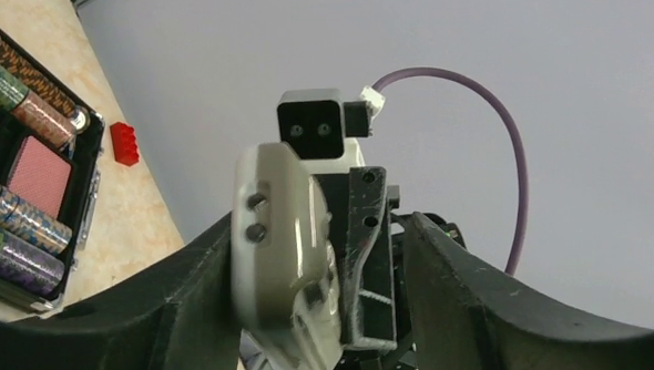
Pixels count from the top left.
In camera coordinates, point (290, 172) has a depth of 120 millimeters.
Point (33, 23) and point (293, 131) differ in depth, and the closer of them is point (293, 131).
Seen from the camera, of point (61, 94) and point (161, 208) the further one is point (161, 208).
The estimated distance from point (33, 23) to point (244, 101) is 329 millimeters.
